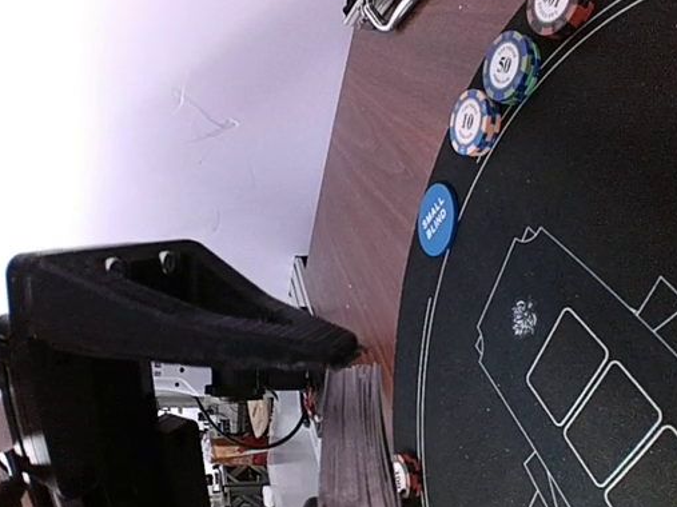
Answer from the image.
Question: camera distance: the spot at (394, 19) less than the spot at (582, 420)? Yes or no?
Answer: No

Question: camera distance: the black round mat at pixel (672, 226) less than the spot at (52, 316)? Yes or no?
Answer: No

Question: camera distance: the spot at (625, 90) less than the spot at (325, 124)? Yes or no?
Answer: Yes

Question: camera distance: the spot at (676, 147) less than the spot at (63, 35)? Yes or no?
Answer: Yes

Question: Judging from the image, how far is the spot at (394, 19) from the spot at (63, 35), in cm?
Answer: 44.8 cm

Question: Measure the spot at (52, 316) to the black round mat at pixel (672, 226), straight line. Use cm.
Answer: 19.0 cm

